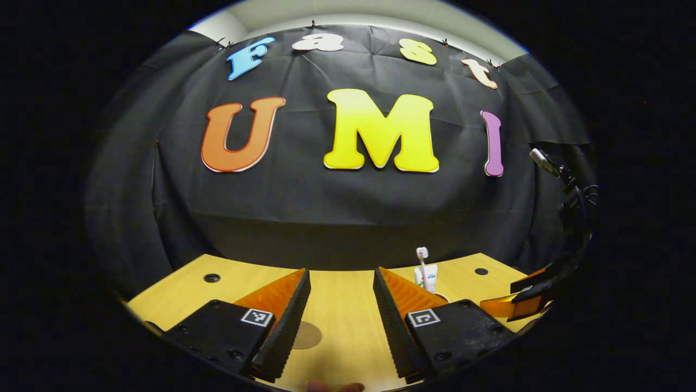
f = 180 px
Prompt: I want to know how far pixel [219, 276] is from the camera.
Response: ~367 millimetres

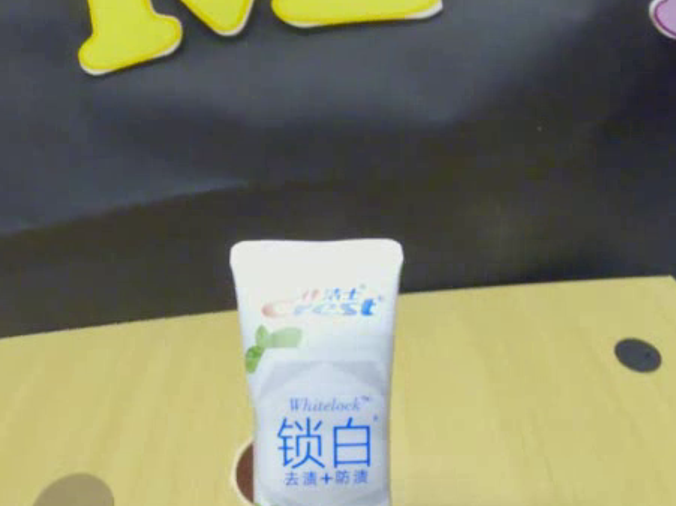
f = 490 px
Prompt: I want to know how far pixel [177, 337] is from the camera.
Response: ~464 millimetres

